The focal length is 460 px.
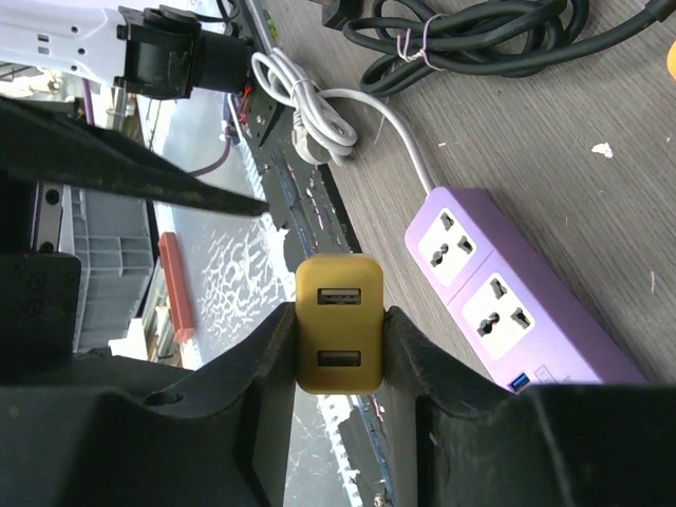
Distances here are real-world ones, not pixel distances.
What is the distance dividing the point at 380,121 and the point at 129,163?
0.252 metres

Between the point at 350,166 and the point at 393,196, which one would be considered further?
the point at 350,166

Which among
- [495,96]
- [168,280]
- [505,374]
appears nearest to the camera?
[505,374]

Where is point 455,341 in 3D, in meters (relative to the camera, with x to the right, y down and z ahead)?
(0.076, 0.057, 0.293)

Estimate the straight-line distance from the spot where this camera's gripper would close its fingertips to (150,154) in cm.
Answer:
9.7

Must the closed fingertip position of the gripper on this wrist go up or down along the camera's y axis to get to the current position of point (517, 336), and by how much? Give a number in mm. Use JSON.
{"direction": "down", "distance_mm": 20}

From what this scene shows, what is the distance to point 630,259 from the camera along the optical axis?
203mm

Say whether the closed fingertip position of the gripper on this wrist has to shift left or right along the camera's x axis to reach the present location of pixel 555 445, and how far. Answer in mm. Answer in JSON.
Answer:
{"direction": "right", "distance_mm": 16}

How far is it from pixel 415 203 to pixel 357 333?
0.206m

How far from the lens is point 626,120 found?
20.2 centimetres

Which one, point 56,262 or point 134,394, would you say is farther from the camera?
point 56,262

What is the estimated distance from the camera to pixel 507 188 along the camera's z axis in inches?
10.13

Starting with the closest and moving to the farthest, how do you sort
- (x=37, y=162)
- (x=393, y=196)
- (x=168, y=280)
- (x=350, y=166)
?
(x=37, y=162), (x=393, y=196), (x=350, y=166), (x=168, y=280)

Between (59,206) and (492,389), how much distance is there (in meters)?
0.167

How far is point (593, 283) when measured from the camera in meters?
0.217

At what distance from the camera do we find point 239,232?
597mm

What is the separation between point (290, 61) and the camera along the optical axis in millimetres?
425

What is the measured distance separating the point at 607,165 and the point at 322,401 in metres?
0.319

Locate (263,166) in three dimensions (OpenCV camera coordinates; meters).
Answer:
(-0.084, -0.099, 0.524)

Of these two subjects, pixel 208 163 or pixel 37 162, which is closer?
pixel 37 162

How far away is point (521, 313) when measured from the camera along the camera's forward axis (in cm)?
22.3

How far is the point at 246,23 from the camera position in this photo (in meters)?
0.540

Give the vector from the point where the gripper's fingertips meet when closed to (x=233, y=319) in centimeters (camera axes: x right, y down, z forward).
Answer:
(-14.1, 7.0, 47.1)

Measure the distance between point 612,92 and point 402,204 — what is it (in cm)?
15.3

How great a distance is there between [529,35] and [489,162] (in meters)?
0.069

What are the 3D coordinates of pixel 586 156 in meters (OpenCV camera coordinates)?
(0.121, -0.047, 0.219)

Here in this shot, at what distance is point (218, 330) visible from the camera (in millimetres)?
677
